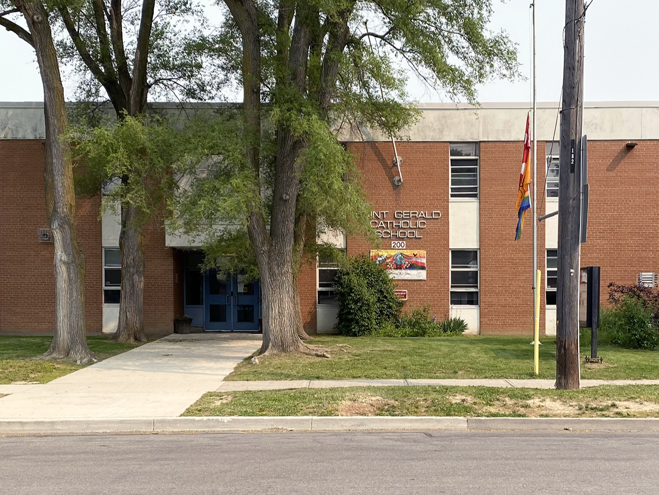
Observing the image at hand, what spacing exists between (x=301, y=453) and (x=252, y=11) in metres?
12.0

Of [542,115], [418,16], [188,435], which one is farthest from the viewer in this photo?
[542,115]

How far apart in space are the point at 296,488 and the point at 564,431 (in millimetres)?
4452

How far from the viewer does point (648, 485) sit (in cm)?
730

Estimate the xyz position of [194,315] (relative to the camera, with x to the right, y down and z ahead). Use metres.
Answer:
(-3.90, 1.96, 28.38)

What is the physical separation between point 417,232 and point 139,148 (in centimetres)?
1025

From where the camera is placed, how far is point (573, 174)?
44.2ft

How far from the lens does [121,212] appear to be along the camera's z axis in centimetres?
2442

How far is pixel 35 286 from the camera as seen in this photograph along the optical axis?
2732 centimetres

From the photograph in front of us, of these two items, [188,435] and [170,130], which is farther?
[170,130]

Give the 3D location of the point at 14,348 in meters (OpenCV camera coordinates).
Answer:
(-6.88, 2.22, 21.73)

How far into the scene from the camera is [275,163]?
20.1 meters

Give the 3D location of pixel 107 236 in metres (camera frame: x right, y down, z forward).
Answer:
(-6.14, -0.31, 27.41)

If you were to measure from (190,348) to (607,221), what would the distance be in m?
11.9

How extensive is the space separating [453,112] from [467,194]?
230 centimetres

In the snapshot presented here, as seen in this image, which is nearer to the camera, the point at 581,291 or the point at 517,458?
the point at 517,458

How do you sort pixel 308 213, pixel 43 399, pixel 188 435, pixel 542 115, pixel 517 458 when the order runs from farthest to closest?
pixel 542 115, pixel 308 213, pixel 43 399, pixel 188 435, pixel 517 458

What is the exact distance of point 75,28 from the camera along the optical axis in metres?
22.7

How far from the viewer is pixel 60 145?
18781mm

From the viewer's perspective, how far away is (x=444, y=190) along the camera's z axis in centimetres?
2668

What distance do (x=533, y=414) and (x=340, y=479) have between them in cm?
435

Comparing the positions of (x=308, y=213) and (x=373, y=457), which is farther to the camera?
(x=308, y=213)

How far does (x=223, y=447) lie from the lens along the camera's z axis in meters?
9.62
